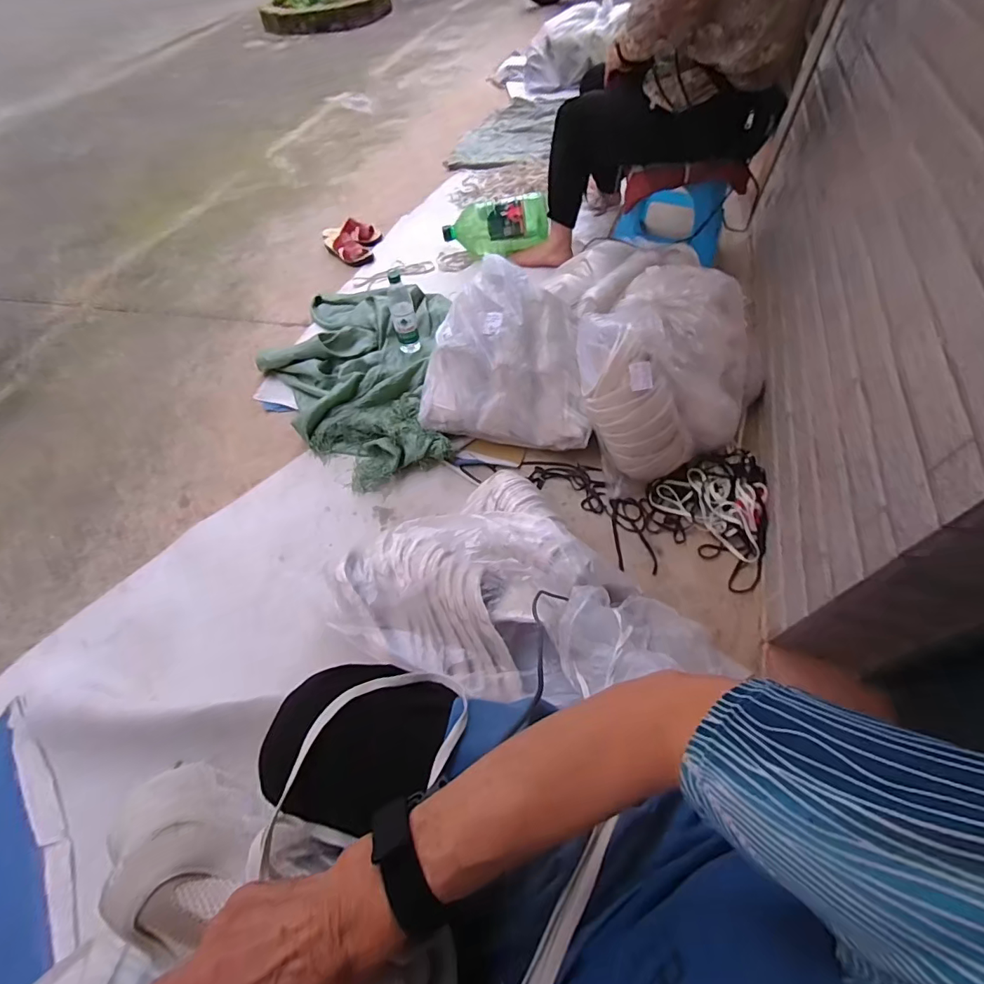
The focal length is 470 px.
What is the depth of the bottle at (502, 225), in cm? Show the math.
Opposite edges: (443, 236), (548, 217)
Actual size ~ 35.0 cm
Size in pixels = sqrt((548 - 443)**2 + (236 - 217)**2) = 107 px
Distance from the camera = focal length * actual size / size in pixels = 470 * 35.0 / 107 = 153.7 cm
